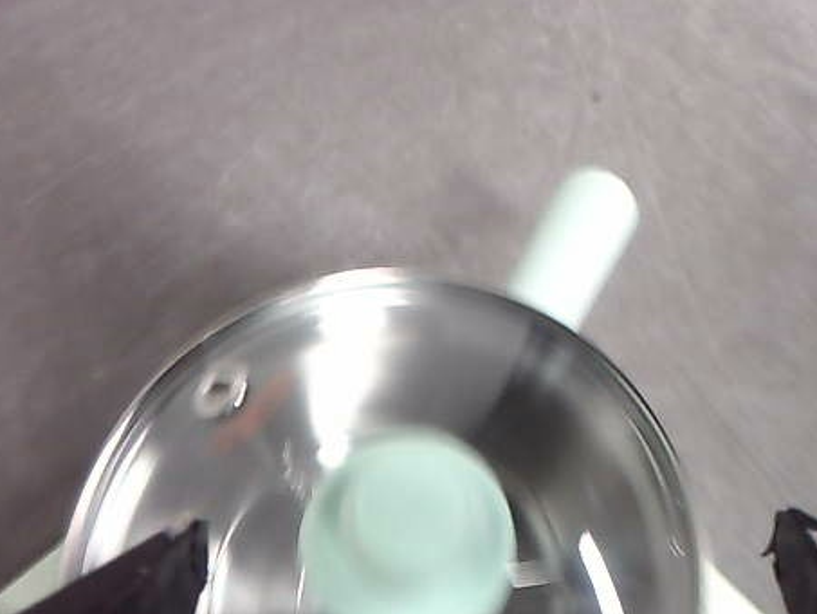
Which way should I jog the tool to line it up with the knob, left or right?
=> left
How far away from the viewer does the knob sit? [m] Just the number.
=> 0.17
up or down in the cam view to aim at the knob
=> down
